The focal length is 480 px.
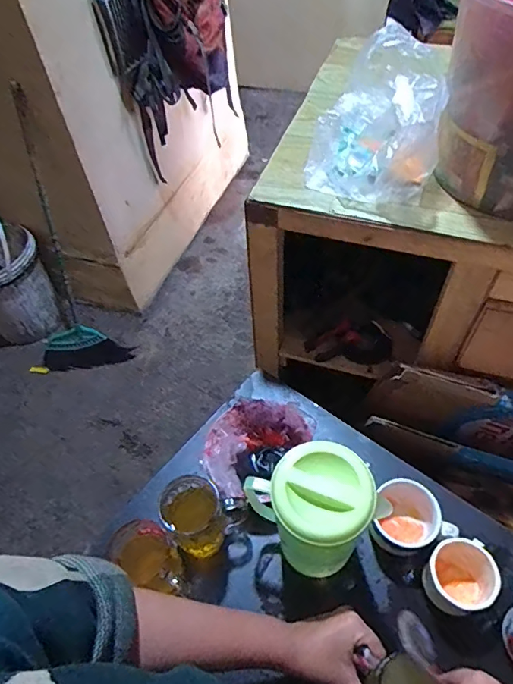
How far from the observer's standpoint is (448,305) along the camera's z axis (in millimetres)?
679

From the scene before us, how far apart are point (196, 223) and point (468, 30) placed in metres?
1.860

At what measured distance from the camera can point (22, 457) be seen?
167.5cm

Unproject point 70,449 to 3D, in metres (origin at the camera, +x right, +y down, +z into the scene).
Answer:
(-0.642, 0.372, 1.671)

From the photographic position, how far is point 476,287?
0.638 metres

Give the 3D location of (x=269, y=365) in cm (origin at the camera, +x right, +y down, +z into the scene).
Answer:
(2.4, 4.5, 93.5)

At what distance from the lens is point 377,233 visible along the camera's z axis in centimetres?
63.0

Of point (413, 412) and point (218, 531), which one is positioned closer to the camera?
point (218, 531)

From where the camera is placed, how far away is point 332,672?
50.1 centimetres

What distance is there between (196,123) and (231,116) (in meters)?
0.260

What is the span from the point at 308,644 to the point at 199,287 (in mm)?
1721

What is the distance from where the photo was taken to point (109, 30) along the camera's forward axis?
1519 millimetres

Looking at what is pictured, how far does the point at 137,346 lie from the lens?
1887 millimetres

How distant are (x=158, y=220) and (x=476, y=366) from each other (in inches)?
62.02

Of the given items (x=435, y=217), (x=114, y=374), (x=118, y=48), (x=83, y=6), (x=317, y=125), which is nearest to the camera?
(x=435, y=217)

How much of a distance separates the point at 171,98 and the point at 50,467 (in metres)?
1.340

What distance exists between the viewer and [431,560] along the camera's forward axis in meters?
0.581

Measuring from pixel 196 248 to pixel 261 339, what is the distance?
148.9 cm

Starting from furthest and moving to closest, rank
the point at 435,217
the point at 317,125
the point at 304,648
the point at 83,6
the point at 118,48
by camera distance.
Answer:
the point at 118,48
the point at 83,6
the point at 317,125
the point at 435,217
the point at 304,648

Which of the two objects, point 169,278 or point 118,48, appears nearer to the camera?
point 118,48

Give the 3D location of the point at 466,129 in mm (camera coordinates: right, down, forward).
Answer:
(249, -253, 573)

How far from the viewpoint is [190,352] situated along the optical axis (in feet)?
6.131

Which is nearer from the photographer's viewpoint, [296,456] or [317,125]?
[296,456]
